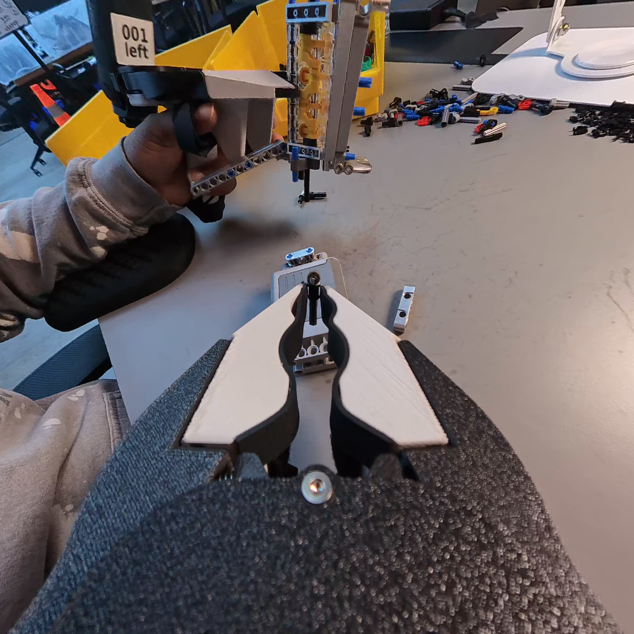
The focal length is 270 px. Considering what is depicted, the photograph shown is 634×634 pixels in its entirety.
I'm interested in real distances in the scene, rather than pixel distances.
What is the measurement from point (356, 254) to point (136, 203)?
23.6cm

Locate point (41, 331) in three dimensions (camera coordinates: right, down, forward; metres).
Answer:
(-1.602, 0.084, 1.548)

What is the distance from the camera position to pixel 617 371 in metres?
0.14

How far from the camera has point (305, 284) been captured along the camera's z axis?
13.2 cm

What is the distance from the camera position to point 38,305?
0.30 metres

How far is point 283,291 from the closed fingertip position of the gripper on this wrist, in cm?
5.0

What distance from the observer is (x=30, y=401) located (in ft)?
0.78

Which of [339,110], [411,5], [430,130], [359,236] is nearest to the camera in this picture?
[339,110]

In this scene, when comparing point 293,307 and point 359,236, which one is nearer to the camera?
point 293,307

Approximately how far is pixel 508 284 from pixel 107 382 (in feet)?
1.26

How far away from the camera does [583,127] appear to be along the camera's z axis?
24.4 centimetres

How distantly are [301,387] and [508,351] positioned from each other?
0.13 meters

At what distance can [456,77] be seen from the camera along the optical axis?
0.36 metres

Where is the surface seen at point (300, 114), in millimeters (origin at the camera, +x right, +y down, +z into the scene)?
(-12, -152, 199)

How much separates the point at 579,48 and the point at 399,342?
1.540 ft

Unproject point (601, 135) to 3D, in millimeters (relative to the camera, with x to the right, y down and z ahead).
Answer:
(252, -161, 236)

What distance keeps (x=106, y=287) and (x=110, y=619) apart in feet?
1.04

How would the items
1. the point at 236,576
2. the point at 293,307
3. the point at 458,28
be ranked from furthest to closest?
the point at 458,28 → the point at 293,307 → the point at 236,576

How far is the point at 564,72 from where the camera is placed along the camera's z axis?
0.969 feet

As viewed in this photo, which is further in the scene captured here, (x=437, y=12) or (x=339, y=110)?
(x=437, y=12)

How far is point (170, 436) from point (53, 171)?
4124 millimetres

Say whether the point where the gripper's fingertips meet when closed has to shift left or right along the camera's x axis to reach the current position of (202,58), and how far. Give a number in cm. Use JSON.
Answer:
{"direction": "left", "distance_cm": 20.3}

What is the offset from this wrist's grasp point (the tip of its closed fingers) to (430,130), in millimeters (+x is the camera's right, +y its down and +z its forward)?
(133, -204, 159)

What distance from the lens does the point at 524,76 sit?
31.2 cm

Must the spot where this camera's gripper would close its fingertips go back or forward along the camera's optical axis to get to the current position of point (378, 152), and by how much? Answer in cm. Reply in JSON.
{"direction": "forward", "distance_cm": 16.3}

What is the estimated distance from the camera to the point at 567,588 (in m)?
0.04

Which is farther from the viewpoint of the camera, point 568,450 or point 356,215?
point 356,215
